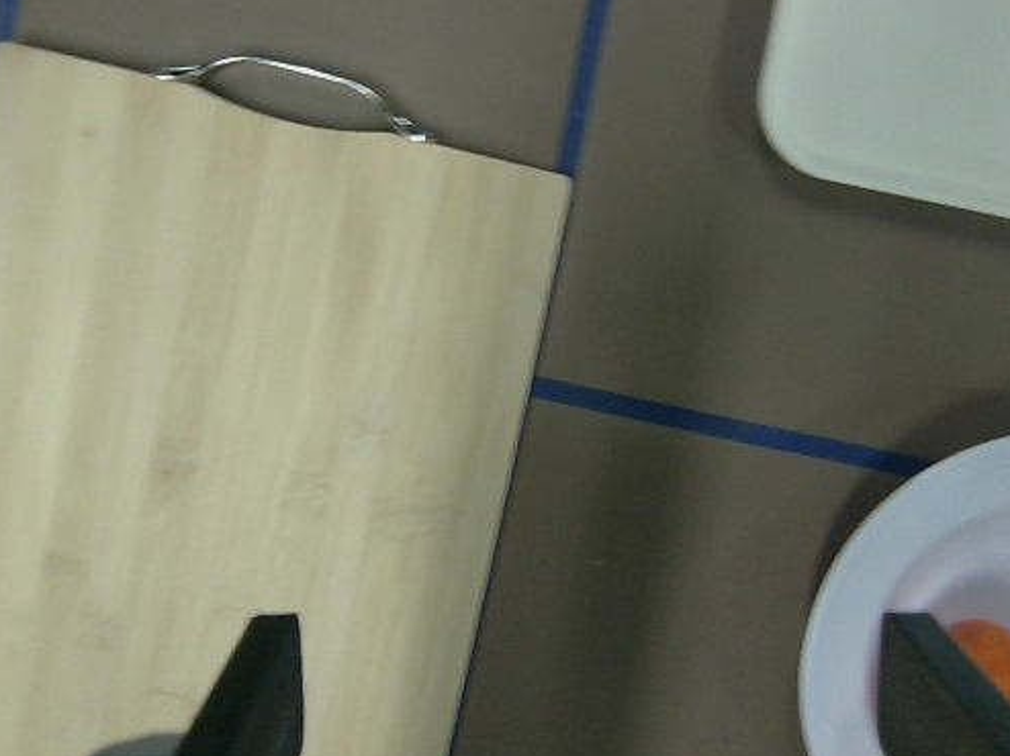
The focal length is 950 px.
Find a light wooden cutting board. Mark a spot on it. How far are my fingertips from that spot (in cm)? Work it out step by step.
Where the fingertips would meet: at (582, 637), depth ≈ 16.0 cm
Light wooden cutting board: at (246, 336), depth ≈ 40.9 cm
Forward = object depth − fingertip depth = 40.9 − 16.0 = 24.9 cm
Right of the fingertips ≈ -12.5 cm
Down from the fingertips ≈ -4.1 cm
Straight-line distance = √(forward² + right² + down²) = √(24.9² + (-12.5)² + (-4.1)²) = 28.2 cm
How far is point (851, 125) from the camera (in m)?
0.41
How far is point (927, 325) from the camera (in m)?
0.43
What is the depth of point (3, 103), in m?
0.40
